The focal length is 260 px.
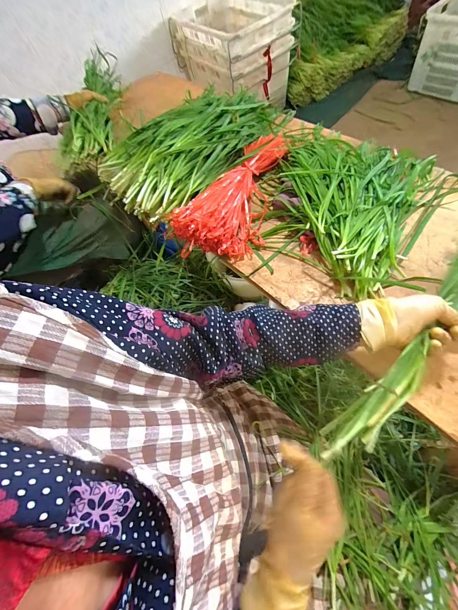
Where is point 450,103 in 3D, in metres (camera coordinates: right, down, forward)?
(1.381, -1.261, 1.619)

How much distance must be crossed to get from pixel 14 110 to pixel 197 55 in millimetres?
1247

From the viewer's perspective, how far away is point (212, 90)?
2.513 feet

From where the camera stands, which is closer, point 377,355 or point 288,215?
point 377,355

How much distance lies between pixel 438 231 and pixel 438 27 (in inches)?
77.06

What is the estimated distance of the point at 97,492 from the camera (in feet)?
0.463

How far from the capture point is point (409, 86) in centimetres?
171.5

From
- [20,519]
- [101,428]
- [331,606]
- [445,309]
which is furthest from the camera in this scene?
[331,606]

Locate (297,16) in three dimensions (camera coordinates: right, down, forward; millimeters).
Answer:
(397, -1675, 1489)

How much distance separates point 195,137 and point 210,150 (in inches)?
2.12

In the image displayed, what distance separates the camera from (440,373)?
0.374 metres

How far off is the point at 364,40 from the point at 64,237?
2.320m

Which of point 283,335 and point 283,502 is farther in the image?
point 283,335

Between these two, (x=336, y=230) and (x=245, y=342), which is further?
(x=336, y=230)

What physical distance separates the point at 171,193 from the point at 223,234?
0.626 feet

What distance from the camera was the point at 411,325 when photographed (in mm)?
312

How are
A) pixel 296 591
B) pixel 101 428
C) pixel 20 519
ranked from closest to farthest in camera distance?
pixel 20 519 < pixel 101 428 < pixel 296 591

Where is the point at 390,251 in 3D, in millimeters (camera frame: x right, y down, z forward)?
(283, -94, 453)

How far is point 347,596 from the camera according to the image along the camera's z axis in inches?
14.58

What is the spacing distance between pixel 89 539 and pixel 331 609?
466 millimetres

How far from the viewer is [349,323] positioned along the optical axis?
0.319m

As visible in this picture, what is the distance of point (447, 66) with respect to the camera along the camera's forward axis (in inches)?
60.66

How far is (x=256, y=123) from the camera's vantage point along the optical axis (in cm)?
66.9
